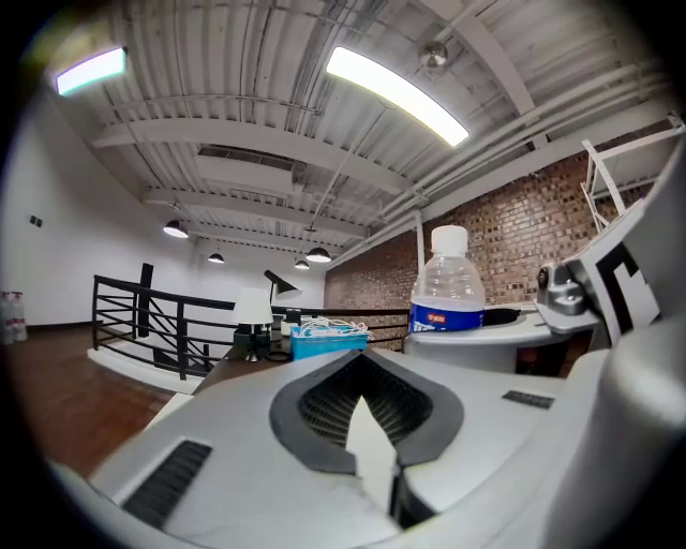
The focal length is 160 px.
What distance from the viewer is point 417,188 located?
183.8 centimetres

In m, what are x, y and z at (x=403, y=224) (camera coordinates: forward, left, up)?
(2.725, -0.934, 0.837)

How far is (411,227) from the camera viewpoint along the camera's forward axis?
2578mm

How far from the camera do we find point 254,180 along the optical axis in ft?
6.049

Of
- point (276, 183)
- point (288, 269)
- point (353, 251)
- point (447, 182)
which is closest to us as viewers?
point (447, 182)

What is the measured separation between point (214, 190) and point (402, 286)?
3.868 meters

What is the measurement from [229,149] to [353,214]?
244.6 centimetres

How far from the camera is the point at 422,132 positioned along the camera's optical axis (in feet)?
4.466

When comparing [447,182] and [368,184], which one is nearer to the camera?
[447,182]

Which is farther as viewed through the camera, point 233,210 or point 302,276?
point 302,276

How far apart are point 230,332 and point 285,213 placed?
3.596 m

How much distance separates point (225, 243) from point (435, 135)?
573.4 centimetres

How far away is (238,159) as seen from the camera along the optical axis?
1.497 meters

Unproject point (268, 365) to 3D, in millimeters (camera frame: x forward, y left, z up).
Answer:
(638, 379, -431)

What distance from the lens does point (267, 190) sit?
86.63 inches

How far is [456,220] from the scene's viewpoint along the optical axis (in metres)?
1.843

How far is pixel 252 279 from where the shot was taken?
459.1cm
